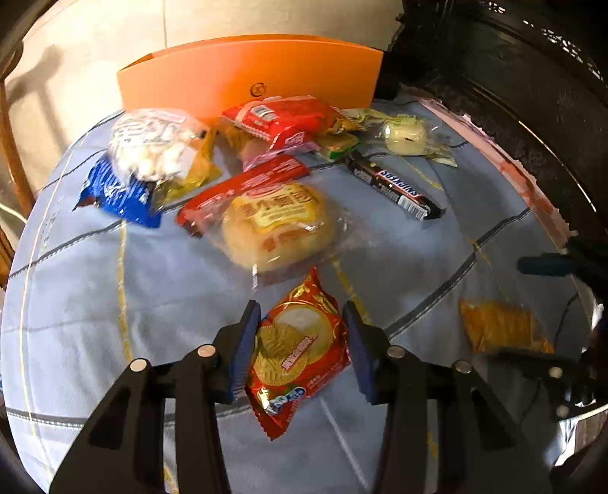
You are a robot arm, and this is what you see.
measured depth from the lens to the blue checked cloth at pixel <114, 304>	12.4 cm
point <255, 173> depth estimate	19.0 cm
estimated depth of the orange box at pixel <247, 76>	20.4 cm
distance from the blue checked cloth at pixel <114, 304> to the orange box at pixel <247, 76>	25.5 cm
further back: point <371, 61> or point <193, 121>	point <371, 61>
